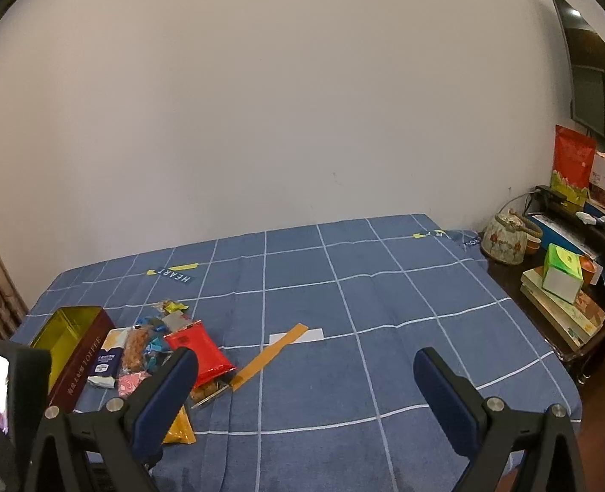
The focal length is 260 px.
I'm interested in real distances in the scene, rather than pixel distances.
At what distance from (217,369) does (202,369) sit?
0.019m

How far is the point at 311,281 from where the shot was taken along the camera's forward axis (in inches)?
17.84

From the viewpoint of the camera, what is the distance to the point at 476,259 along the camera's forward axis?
562 mm

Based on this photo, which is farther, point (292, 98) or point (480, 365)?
point (292, 98)

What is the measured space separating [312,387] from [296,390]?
0.019 meters

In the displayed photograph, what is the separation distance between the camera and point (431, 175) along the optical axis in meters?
0.612

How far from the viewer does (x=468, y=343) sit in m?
0.283

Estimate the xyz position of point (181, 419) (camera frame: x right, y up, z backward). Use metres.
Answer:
(-0.138, -0.190, -0.222)

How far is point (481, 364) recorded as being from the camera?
0.817ft

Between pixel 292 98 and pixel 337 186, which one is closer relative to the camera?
pixel 292 98

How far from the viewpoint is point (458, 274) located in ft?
1.367

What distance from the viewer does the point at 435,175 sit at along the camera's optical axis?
61.2 cm

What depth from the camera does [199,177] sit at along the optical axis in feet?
1.895

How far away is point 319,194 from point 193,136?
32.9cm

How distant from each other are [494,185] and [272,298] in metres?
0.724

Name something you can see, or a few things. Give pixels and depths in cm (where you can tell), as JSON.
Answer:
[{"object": "red packet", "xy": [201, 351]}, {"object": "teapot", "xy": [506, 240], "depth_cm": 51.1}, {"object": "orange tape strip", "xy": [267, 358], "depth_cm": 31.4}, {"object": "tin", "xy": [75, 347]}, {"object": "green box", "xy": [562, 270]}, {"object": "screen", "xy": [596, 86]}]

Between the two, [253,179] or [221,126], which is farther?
[253,179]

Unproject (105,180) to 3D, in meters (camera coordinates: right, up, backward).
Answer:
(-0.527, 0.191, -0.541)
